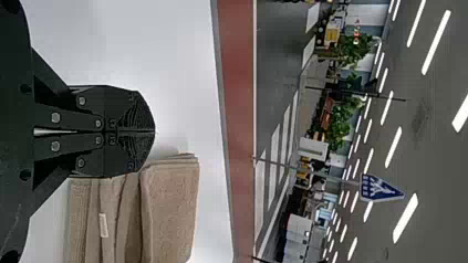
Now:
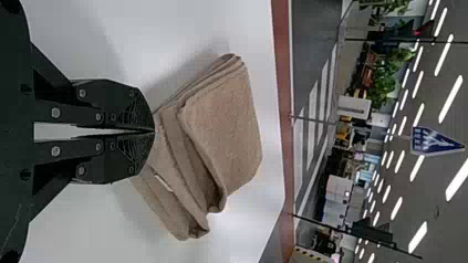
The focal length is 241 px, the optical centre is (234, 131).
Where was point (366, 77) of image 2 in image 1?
[325, 121]
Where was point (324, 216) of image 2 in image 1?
[285, 256]
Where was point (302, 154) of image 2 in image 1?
[263, 193]
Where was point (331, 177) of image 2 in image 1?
[291, 216]
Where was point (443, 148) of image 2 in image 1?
[386, 195]
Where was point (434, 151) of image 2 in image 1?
[379, 198]
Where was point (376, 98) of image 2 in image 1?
[333, 141]
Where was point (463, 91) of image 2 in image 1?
[402, 140]
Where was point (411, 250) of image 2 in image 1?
out of view
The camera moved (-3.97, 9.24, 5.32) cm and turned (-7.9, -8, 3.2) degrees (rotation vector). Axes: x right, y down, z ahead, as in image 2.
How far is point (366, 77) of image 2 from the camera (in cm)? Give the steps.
In image 1: (325, 121)
Lens distortion: small
With the camera's turn undone = (325, 121) rotated by (7.9, 8, -3.2) degrees = (366, 79)
Shift in y = 79 - 77 = 2 px, too small to triangulate
Depth by eye: about 1042.5 cm
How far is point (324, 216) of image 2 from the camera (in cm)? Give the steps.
In image 1: (285, 256)
Lens distortion: small
With the camera's turn undone = (285, 256) rotated by (7.9, 8, -3.2) degrees = (323, 217)
Shift in x = 323 - 324 = -1 px, too small to triangulate
Depth by eye: about 854.8 cm
